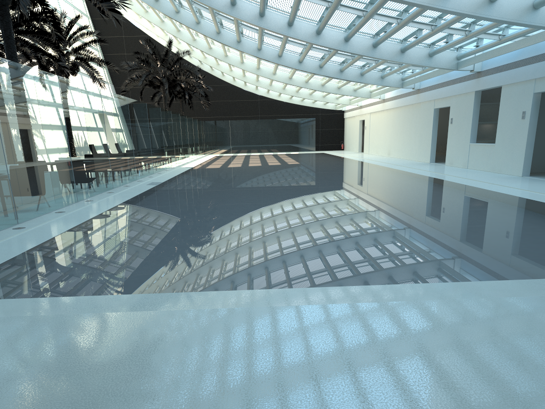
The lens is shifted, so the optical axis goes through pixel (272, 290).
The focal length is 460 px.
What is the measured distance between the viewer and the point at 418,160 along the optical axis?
72.3 feet

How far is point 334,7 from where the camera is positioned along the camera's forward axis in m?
12.1

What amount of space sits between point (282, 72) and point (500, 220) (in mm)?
22523

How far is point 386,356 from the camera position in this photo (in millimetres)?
2871

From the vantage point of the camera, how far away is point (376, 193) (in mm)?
11039

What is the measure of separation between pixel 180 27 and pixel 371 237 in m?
24.6

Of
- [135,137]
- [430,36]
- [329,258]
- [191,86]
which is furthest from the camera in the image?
[191,86]

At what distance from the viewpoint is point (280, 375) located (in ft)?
8.81

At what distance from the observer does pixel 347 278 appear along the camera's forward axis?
15.1 feet

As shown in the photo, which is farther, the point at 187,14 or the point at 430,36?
the point at 187,14

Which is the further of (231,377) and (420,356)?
(420,356)

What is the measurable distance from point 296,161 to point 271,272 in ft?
73.8

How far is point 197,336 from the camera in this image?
3235mm

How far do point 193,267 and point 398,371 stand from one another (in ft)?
9.99

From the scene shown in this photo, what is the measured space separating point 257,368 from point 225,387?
0.28m

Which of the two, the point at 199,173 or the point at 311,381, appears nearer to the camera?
the point at 311,381

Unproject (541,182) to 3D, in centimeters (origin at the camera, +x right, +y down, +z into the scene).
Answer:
(695, -280, 1198)

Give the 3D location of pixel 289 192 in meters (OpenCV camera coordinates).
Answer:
(0.42, -2.49, 11.73)

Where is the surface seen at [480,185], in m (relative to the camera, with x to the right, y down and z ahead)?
(5.37, -2.71, 11.96)

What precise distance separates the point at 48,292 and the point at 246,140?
36.2 m

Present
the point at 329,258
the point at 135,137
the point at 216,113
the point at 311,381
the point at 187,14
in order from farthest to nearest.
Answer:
the point at 216,113 → the point at 187,14 → the point at 135,137 → the point at 329,258 → the point at 311,381

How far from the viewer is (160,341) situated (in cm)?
317

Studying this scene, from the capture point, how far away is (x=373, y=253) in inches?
217
